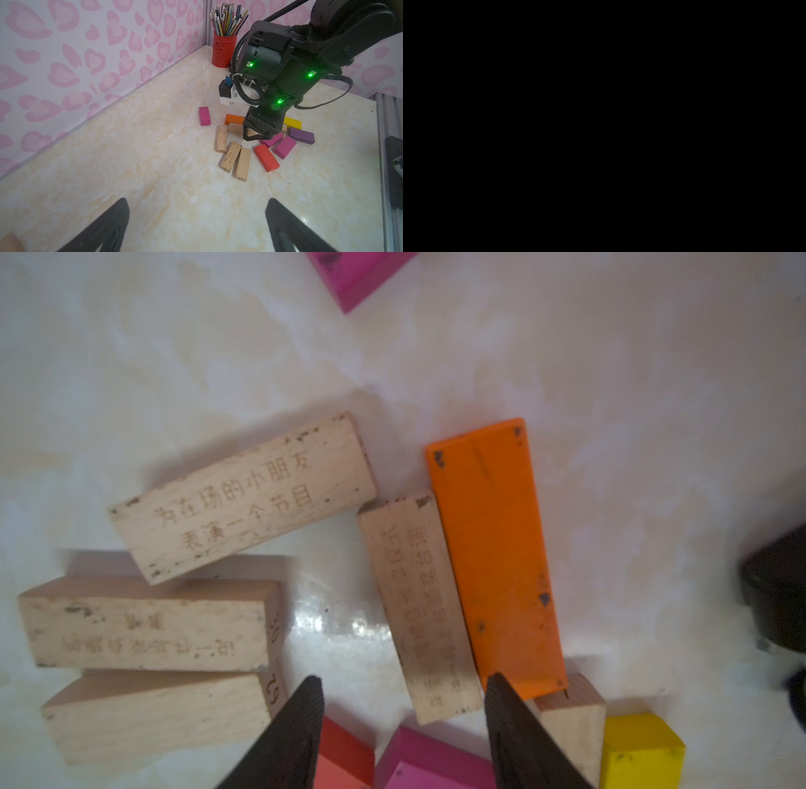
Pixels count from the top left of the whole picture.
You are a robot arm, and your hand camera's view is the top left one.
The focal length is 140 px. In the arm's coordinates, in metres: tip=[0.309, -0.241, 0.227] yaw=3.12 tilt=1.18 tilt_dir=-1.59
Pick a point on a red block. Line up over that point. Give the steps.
Red block: at (266, 157)
Where the gripper would land: (199, 236)
Gap right in the image ≈ 0.163 m
Gap up in the image ≈ 0.142 m
Image right, in the arm's axes = (cos(yaw), sin(yaw)) = (cos(3.12), sin(3.12)) = (-1.000, 0.022)
Image up, in the arm's axes = (-sin(yaw), cos(yaw)) = (-0.022, -1.000)
Move = gap right * image right + gap up * image up = 0.163 * (-1.000, 0.022) + 0.142 * (-0.022, -1.000) = (-0.166, -0.138) m
Target = tip + move = (0.309, -0.241) + (-0.166, -0.138) = (0.143, -0.379) m
Length of the move = sqrt((-0.166)^2 + (-0.138)^2) = 0.216 m
Lined up already (within 0.02 m)? 0.216 >= 0.02, so no
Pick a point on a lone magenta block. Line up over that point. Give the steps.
Lone magenta block: at (205, 116)
Where the gripper would land: (199, 236)
Gap right in the image ≈ 0.020 m
Gap up in the image ≈ 0.268 m
Image right, in the arm's axes = (cos(yaw), sin(yaw)) = (cos(3.12), sin(3.12)) = (-1.000, 0.022)
Image up, in the arm's axes = (-sin(yaw), cos(yaw)) = (-0.022, -1.000)
Move = gap right * image right + gap up * image up = 0.020 * (-1.000, 0.022) + 0.268 * (-0.022, -1.000) = (-0.026, -0.268) m
Target = tip + move = (0.309, -0.241) + (-0.026, -0.268) = (0.283, -0.509) m
Length of the move = sqrt((-0.026)^2 + (-0.268)^2) = 0.269 m
Lined up already (within 0.02 m)? 0.269 >= 0.02, so no
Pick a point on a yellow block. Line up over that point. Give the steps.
Yellow block: at (293, 122)
Where the gripper would land: (199, 236)
Gap right in the image ≈ 0.274 m
Gap up in the image ≈ 0.243 m
Image right, in the arm's axes = (cos(yaw), sin(yaw)) = (cos(3.12), sin(3.12)) = (-1.000, 0.022)
Image up, in the arm's axes = (-sin(yaw), cos(yaw)) = (-0.022, -1.000)
Move = gap right * image right + gap up * image up = 0.274 * (-1.000, 0.022) + 0.243 * (-0.022, -1.000) = (-0.279, -0.237) m
Target = tip + move = (0.309, -0.241) + (-0.279, -0.237) = (0.030, -0.478) m
Length of the move = sqrt((-0.279)^2 + (-0.237)^2) = 0.366 m
Lined up already (within 0.02 m)? 0.366 >= 0.02, so no
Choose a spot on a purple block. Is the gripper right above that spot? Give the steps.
Purple block: at (302, 135)
Where the gripper would land: (199, 236)
Gap right in the image ≈ 0.277 m
Gap up in the image ≈ 0.199 m
Image right, in the arm's axes = (cos(yaw), sin(yaw)) = (cos(3.12), sin(3.12)) = (-1.000, 0.022)
Image up, in the arm's axes = (-sin(yaw), cos(yaw)) = (-0.022, -1.000)
Move = gap right * image right + gap up * image up = 0.277 * (-1.000, 0.022) + 0.199 * (-0.022, -1.000) = (-0.281, -0.193) m
Target = tip + move = (0.309, -0.241) + (-0.281, -0.193) = (0.028, -0.434) m
Length of the move = sqrt((-0.281)^2 + (-0.193)^2) = 0.341 m
Lined up (within 0.02 m)? 0.341 >= 0.02, so no
